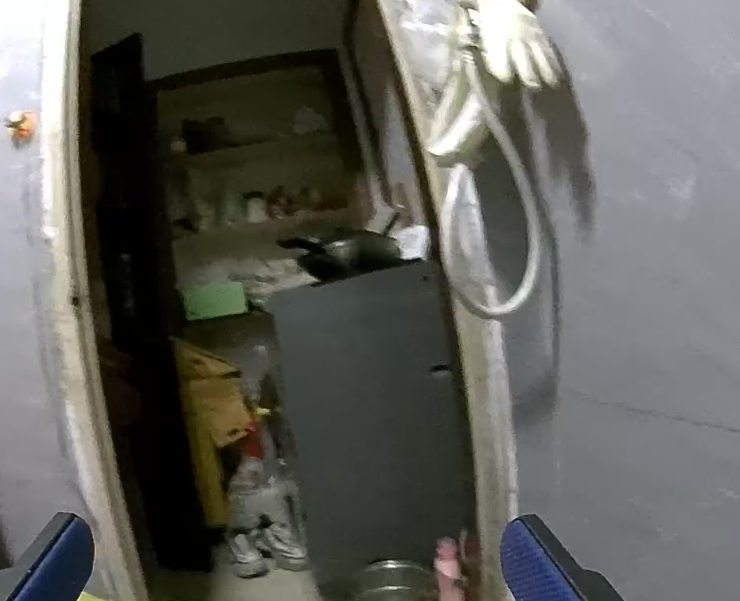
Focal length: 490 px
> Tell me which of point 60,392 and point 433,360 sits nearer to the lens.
point 60,392
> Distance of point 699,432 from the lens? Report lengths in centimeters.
46.3 centimeters
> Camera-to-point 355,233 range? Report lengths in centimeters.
144.3 centimeters
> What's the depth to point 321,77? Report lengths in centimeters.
218.8 centimeters
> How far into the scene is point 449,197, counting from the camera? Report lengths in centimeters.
71.6 centimeters
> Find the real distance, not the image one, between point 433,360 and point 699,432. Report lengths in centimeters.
78.6 centimeters
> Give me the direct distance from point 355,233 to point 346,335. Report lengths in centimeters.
39.2 centimeters
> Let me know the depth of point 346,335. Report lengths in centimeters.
117.4 centimeters
